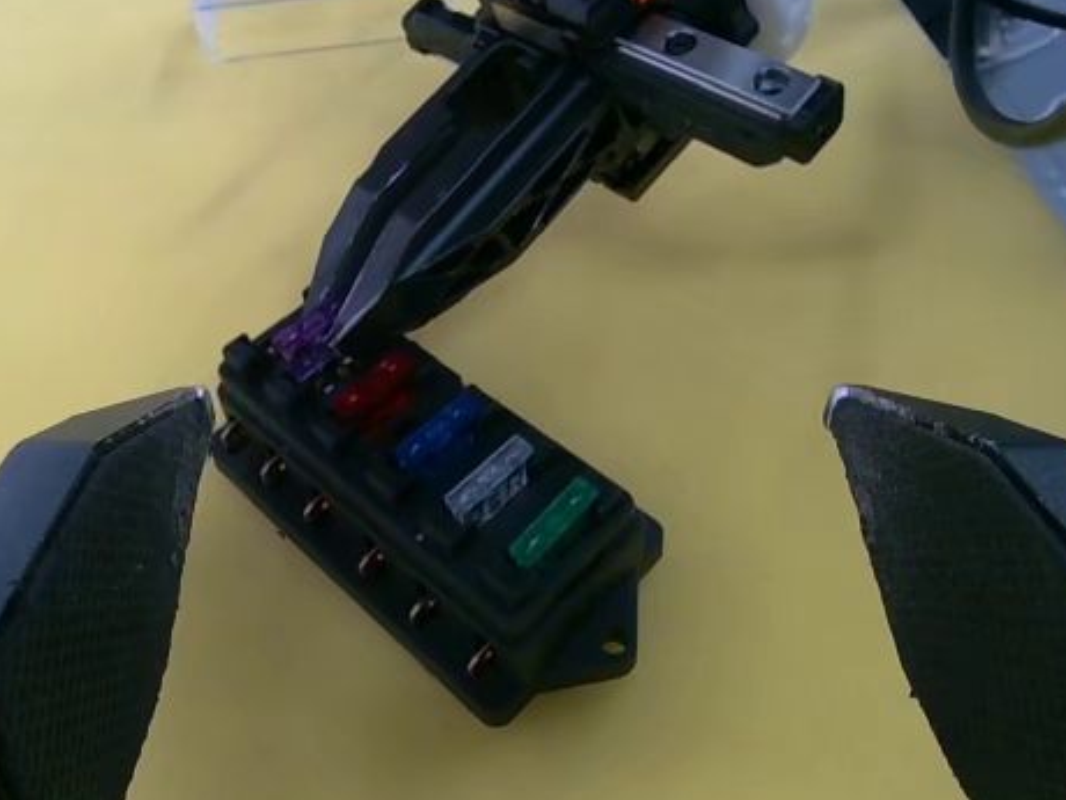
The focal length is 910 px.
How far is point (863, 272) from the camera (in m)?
0.232
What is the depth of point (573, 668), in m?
0.163
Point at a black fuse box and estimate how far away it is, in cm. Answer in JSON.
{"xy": [487, 543], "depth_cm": 16.2}
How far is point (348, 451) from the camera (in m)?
0.178
